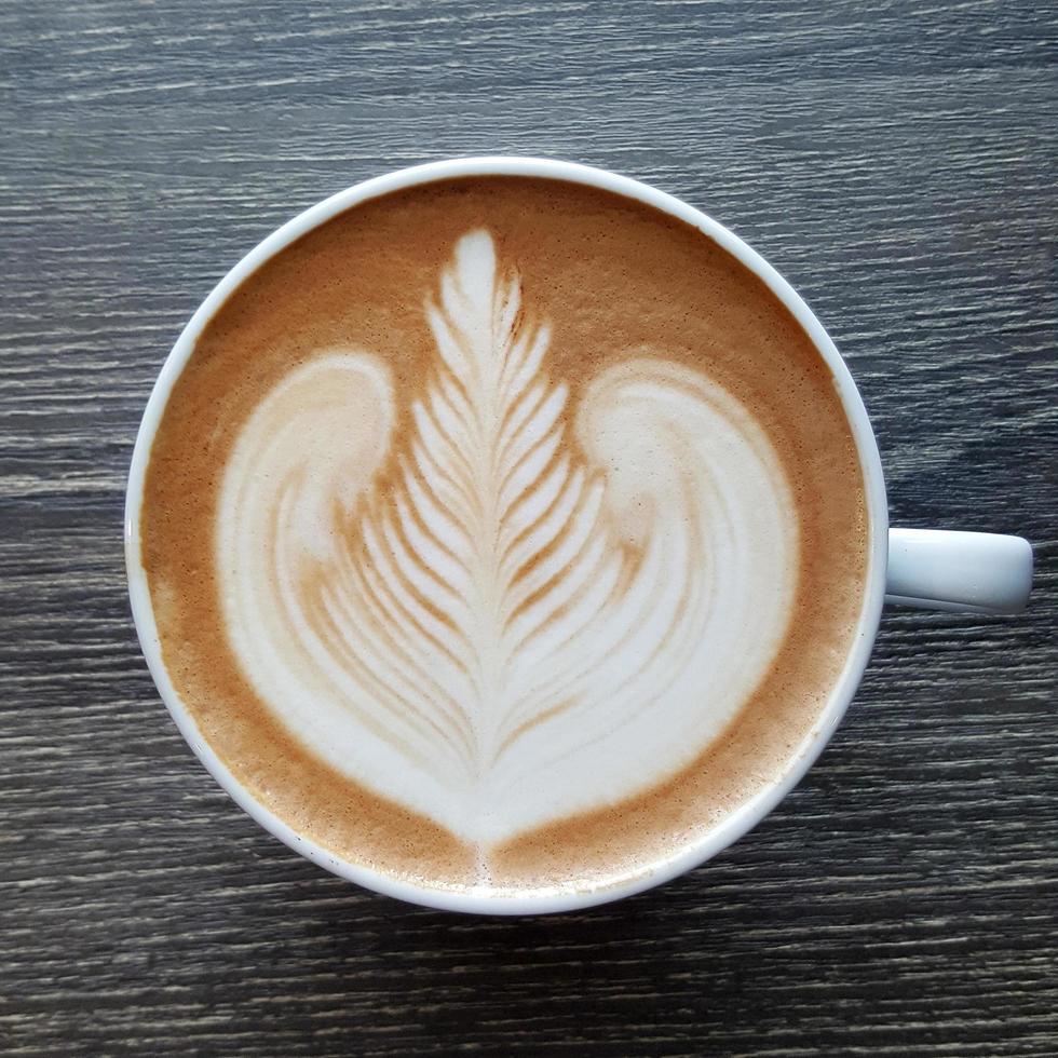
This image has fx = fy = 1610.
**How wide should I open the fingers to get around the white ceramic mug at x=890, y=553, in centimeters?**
About 10.6 centimeters.

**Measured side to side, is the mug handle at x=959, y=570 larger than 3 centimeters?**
no

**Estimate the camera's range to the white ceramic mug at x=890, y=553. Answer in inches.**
Roughly 9.5 inches.

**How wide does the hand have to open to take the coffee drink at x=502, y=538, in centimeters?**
10.5 centimeters or so.

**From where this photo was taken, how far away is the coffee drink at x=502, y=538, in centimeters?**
The coffee drink at x=502, y=538 sits about 23.8 centimeters away.

